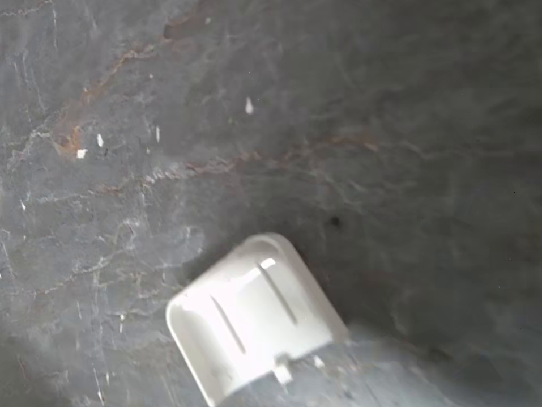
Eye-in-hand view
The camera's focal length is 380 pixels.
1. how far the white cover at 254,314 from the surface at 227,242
2.5 centimeters
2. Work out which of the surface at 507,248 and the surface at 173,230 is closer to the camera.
The surface at 507,248
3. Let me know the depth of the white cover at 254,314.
12.8 centimeters
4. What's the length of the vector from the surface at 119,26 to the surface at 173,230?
8.1 centimeters
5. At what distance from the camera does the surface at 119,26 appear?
14.6 centimeters
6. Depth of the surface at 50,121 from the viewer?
16.9 centimeters
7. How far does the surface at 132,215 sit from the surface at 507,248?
12.2 centimeters
